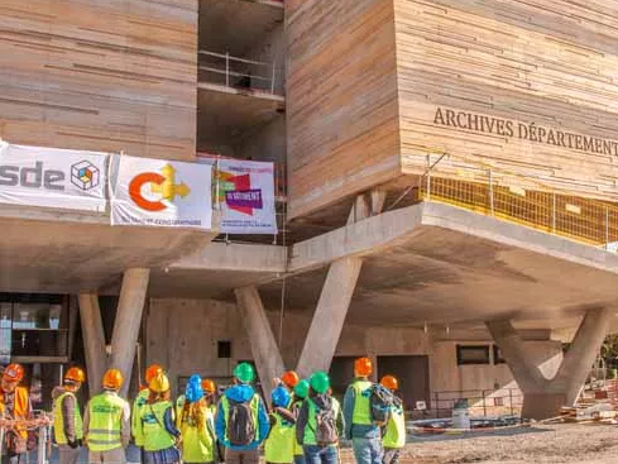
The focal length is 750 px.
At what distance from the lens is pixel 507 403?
3809 cm

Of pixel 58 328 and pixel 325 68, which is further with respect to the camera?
pixel 58 328

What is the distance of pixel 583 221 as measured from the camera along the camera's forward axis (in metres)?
21.7

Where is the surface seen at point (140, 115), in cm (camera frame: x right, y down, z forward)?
(-410, -283, 1847)

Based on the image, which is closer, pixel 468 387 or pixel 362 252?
pixel 362 252

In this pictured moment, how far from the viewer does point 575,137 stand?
70.5 feet

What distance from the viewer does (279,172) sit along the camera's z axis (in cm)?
2381

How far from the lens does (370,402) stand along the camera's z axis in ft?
31.6

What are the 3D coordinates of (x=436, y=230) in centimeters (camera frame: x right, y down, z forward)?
(285, -3, 1679)

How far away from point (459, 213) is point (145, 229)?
7.02 m

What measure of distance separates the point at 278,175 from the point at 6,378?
598 inches

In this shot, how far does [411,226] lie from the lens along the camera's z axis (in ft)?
54.5

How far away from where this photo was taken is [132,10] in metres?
18.9

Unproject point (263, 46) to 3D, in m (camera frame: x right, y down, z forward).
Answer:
(-1.57, -6.42, 26.20)

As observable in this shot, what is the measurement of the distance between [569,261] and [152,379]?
13.1 m

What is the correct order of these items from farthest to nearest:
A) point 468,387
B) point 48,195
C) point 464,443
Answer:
point 468,387 > point 464,443 > point 48,195

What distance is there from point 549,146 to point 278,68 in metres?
9.24

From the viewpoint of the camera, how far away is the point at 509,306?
2611 centimetres

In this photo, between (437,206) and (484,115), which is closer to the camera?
(437,206)

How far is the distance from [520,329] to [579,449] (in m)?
19.3

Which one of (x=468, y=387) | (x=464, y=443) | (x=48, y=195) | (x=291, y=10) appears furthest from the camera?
(x=468, y=387)

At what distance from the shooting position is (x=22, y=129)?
56.5ft

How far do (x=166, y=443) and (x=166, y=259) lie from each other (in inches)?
416
